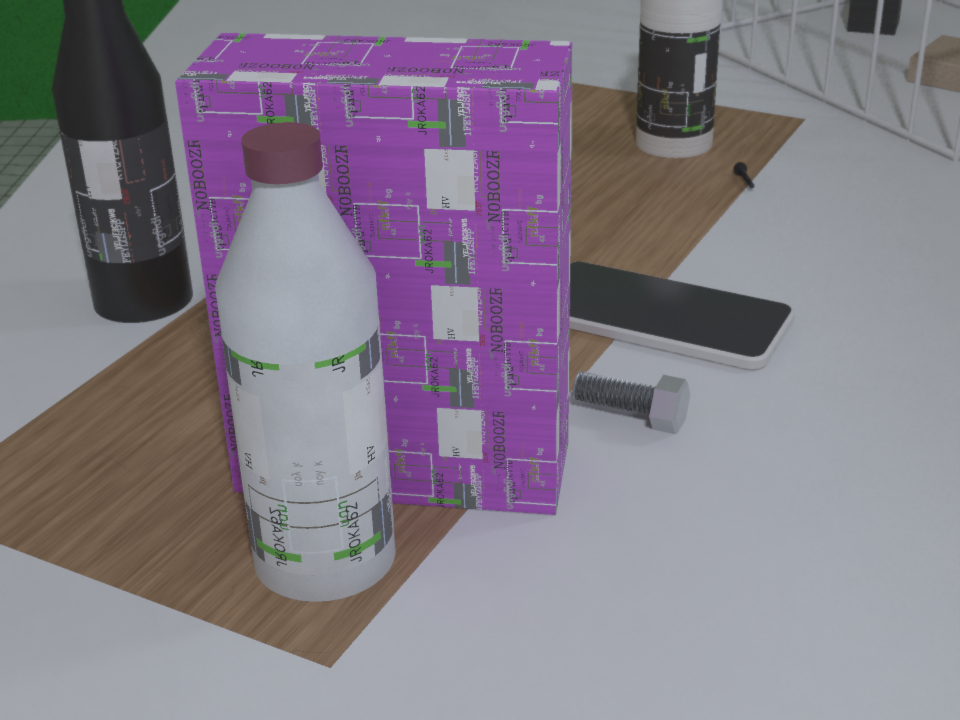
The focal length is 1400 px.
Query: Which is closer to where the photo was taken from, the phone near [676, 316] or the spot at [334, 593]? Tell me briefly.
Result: The spot at [334, 593], by the look of it.
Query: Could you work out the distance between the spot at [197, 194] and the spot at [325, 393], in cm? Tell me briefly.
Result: I get 11.1 cm.
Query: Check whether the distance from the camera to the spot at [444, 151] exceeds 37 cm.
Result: yes
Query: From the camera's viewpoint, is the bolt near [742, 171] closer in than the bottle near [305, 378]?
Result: no
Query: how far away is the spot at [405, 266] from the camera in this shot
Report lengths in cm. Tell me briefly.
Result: The depth is 60.4 cm.
